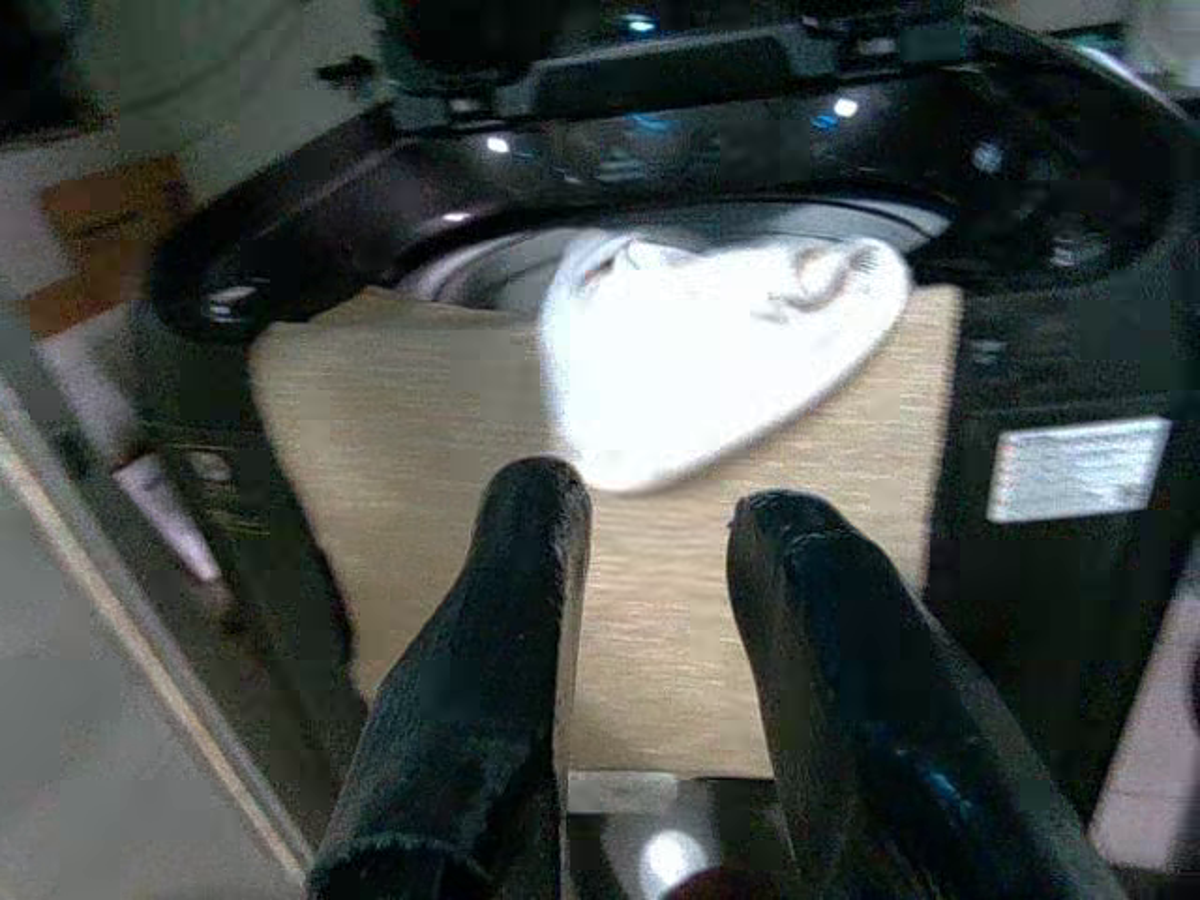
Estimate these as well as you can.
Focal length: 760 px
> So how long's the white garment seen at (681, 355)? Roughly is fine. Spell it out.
Fourteen centimetres
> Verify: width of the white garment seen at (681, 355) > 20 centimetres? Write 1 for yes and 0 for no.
0
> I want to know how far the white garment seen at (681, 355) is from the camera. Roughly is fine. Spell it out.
Thirty-two centimetres
